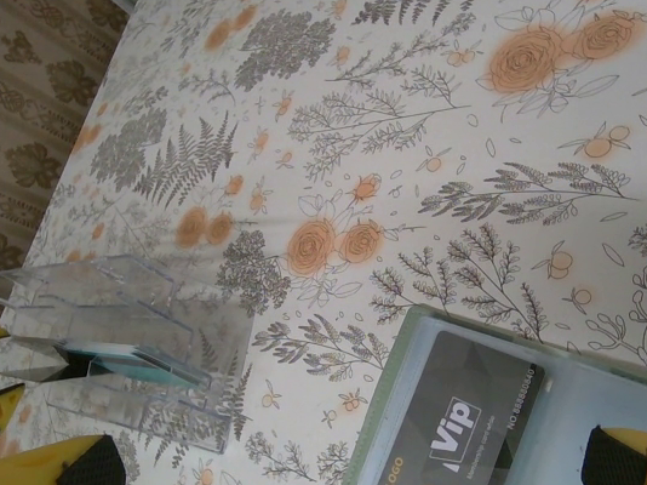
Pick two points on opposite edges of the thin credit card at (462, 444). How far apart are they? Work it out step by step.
Actual size: about 5.3 cm
Endpoints: (402, 421), (511, 463)
Size in pixels = sqrt((511 - 402)^2 + (463 - 421)^2) = 117 px
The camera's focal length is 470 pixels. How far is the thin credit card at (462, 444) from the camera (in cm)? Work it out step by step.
Depth = focal length * actual size / size in pixels = 470 * 5.3 / 117 = 21.3 cm
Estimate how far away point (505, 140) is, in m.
0.261
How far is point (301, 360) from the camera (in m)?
0.294
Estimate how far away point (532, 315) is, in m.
0.222
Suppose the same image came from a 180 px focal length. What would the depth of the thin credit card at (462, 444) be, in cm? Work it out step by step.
Depth = focal length * actual size / size in pixels = 180 * 5.3 / 117 = 8.2 cm
